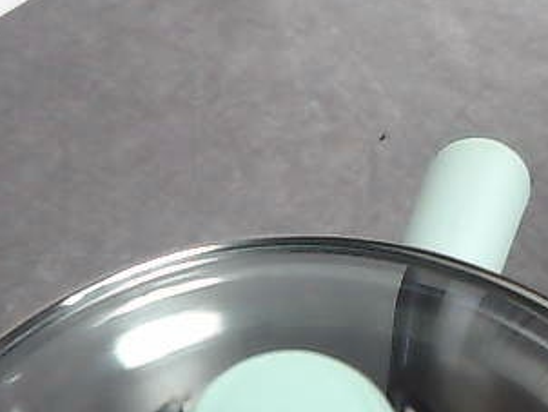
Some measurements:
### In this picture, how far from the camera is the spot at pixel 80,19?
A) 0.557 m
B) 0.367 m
A)

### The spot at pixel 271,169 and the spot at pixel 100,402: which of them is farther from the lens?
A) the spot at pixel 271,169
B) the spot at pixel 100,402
A)

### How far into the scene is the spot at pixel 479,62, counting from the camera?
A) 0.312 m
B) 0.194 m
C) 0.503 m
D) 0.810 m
C)

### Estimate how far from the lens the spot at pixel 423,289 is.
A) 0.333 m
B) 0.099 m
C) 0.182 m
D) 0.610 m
C)

